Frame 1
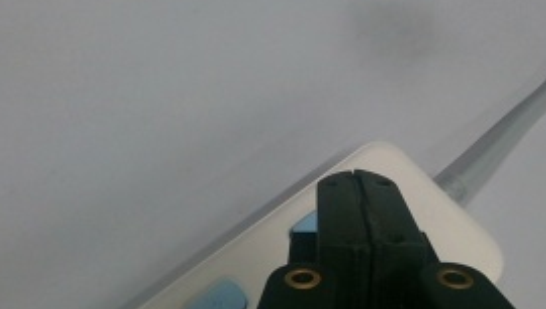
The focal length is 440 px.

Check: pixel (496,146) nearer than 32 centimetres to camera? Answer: Yes.
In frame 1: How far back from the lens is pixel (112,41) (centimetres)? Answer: The camera is 23.1 centimetres from pixel (112,41).
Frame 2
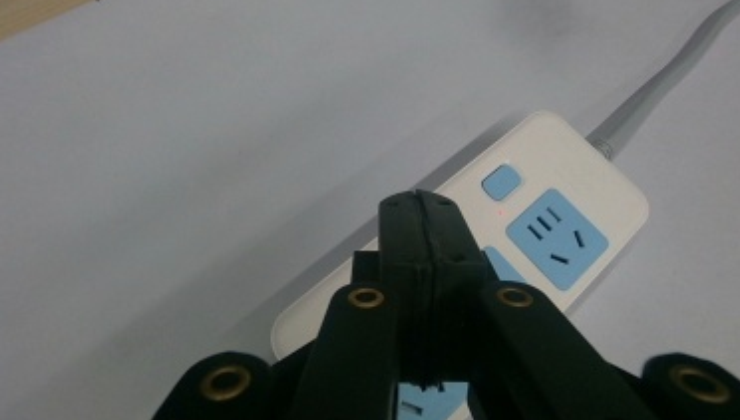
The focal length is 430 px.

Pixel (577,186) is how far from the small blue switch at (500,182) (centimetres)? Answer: I get 3.6 centimetres.
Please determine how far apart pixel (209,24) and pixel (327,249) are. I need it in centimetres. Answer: Straight line: 14.5 centimetres.
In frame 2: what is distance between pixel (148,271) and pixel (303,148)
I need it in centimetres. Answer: Estimated: 9.0 centimetres.
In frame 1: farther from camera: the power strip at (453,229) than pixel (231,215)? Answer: No.
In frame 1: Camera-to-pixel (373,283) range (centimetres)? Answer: Close to 7.7 centimetres.
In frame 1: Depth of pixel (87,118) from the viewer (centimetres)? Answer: Close to 20.6 centimetres.
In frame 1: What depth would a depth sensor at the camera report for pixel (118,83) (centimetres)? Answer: Pixel (118,83) sits about 21.7 centimetres away.
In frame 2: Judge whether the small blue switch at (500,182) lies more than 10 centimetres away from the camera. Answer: Yes.
